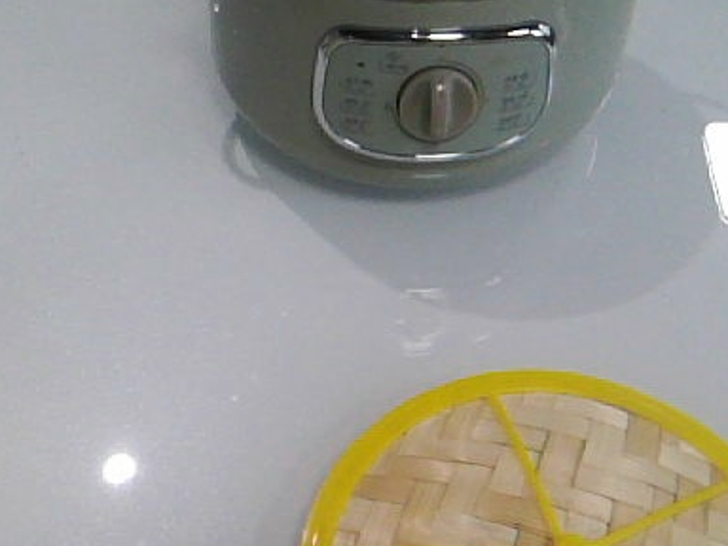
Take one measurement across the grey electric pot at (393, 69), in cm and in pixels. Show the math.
Physical size ≈ 22.1 cm
Edge pixels: (220, 71), (615, 71)
Size in the image = 615 − 220 = 395 px
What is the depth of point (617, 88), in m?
0.609
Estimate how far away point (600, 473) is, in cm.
41.4
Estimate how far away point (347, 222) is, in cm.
54.4
